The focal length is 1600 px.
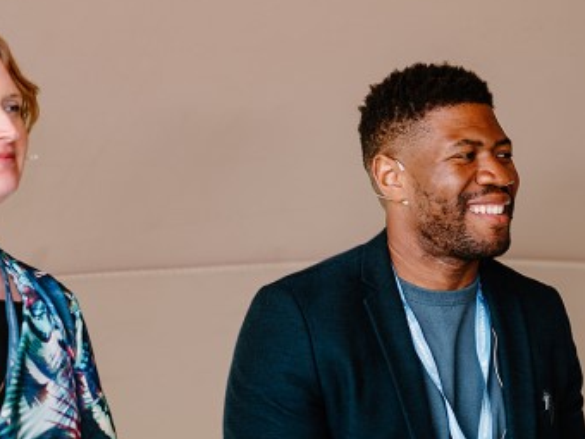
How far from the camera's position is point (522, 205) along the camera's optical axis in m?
6.09

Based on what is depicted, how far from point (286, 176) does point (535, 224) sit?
104cm

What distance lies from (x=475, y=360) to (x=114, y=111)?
2.42 m

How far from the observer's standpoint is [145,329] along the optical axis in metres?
5.49

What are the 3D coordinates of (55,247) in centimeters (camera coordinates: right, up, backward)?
(-79, -9, -542)

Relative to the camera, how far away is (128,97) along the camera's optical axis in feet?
17.8

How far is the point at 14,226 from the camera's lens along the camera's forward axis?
5.35m

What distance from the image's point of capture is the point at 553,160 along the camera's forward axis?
6.14m

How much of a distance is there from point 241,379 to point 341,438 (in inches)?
9.0

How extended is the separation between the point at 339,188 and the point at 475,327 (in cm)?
256

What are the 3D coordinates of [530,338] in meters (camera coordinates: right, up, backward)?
(0.50, -0.25, -3.35)

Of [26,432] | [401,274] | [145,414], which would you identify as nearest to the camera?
[26,432]

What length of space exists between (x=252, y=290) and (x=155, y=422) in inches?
25.0

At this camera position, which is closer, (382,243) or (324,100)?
(382,243)

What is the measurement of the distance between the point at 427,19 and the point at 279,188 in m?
0.81

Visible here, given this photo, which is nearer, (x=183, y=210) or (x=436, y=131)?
(x=436, y=131)

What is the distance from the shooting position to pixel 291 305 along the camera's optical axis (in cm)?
316

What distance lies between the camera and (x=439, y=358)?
325 centimetres

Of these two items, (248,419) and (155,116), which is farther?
(155,116)

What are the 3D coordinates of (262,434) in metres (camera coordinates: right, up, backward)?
(-0.06, -0.41, -3.08)

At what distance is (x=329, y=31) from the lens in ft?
18.7

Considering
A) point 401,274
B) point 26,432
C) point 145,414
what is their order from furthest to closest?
point 145,414
point 401,274
point 26,432

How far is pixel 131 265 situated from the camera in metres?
5.54
